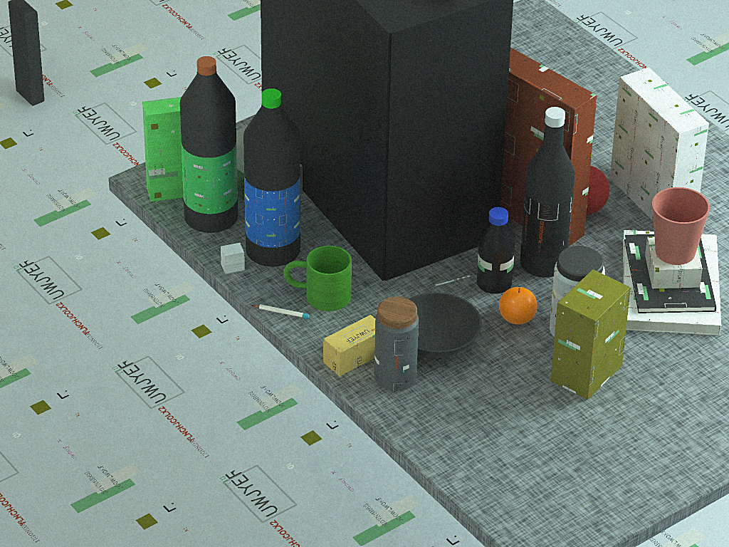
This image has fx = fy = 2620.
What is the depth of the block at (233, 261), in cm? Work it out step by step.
Physical size: about 4.5 cm
Endpoints: (230, 244), (235, 271)
Size in pixels = sqrt((235 - 230)^2 + (271 - 244)^2) = 27 px
Distance = focal length * physical size / size in pixels = 2620 * 4.5 / 27 = 436.7 cm
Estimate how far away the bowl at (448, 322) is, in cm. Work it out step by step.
Physical size: about 10.1 cm
Endpoints: (419, 328), (480, 317)
Size in pixels = sqrt((480 - 419)^2 + (328 - 317)^2) = 62 px
Distance = focal length * physical size / size in pixels = 2620 * 10.1 / 62 = 426.8 cm
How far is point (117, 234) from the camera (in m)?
5.480
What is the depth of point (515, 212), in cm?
427.0
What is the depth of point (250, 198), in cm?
411.7
